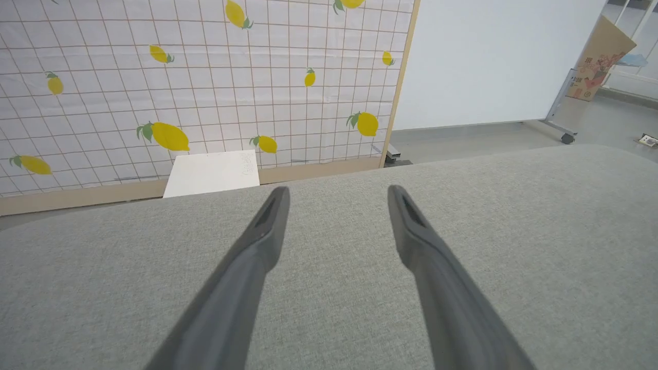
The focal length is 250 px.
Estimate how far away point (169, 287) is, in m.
0.173
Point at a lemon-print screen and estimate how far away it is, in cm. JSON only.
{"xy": [195, 77], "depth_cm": 57.3}
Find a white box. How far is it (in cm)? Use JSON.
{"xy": [213, 171], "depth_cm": 62.4}
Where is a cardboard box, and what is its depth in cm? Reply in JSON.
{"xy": [599, 57], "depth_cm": 163.4}
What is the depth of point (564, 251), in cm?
22.3
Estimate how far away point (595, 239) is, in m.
0.242
